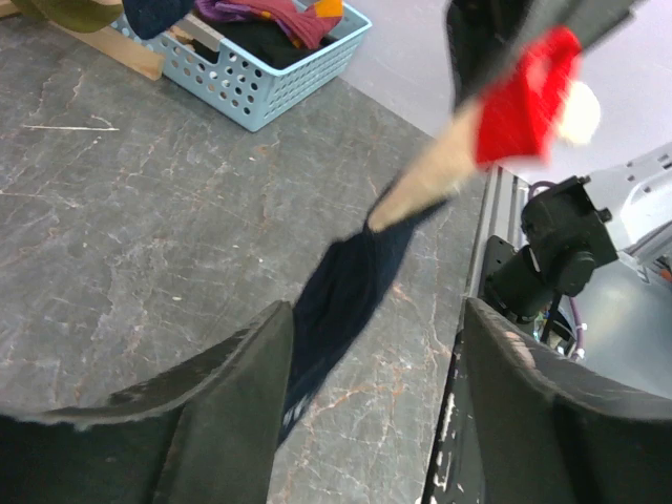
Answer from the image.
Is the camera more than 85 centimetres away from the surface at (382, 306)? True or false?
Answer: False.
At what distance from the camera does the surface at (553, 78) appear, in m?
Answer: 0.106 metres.
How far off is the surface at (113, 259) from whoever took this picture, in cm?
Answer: 34.6 centimetres.
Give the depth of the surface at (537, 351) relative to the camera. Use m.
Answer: 0.095 metres.
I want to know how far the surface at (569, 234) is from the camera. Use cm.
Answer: 38.3 centimetres.
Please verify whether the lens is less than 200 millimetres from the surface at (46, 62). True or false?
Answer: False.
